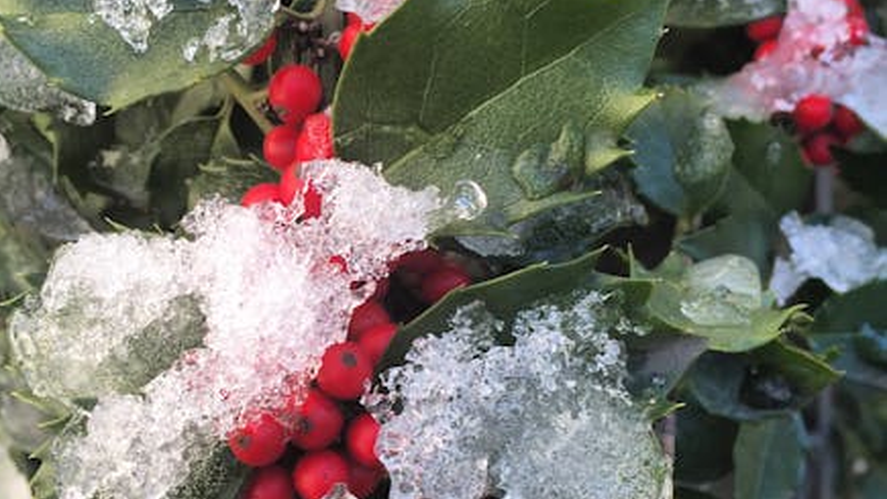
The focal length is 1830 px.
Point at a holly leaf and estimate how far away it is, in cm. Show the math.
Location: (500, 88)
Opposite edges: (337, 141), (659, 27)
Apparent size = √((659 - 337)² + (141 - 27)²) = 342 px
Physical size ≈ 4.7 cm
Distance from the camera = focal length · physical size / apparent size = 1830 · 4.7 / 342 = 25.1 cm
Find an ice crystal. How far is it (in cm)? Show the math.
Location: (523, 424)
Opposite edges: (372, 396), (661, 455)
Apparent size = √((661 - 372)² + (455 - 396)²) = 295 px
Physical size ≈ 4.2 cm
Distance from the camera = focal length · physical size / apparent size = 1830 · 4.2 / 295 = 26.1 cm
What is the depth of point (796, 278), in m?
0.353
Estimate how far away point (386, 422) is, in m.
0.258
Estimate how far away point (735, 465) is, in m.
0.337
